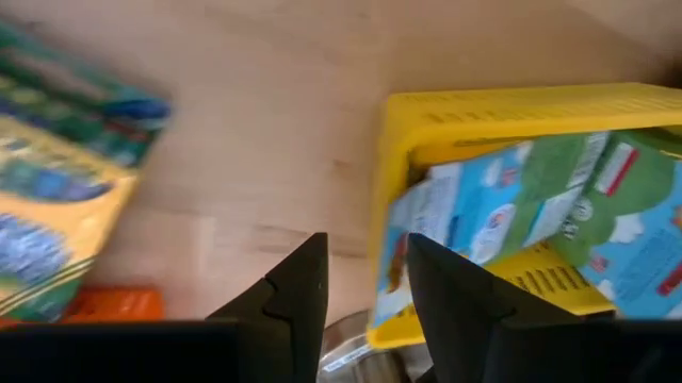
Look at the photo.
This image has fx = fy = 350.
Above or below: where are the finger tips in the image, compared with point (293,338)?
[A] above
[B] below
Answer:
[A] above
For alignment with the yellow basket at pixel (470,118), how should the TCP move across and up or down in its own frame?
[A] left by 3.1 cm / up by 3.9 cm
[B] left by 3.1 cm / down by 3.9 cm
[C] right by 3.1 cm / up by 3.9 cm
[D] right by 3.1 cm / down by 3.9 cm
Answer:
[C] right by 3.1 cm / up by 3.9 cm
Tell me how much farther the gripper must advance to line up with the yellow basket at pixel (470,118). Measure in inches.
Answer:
0.6 in
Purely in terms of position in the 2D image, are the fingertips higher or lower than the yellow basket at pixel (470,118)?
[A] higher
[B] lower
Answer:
[B] lower
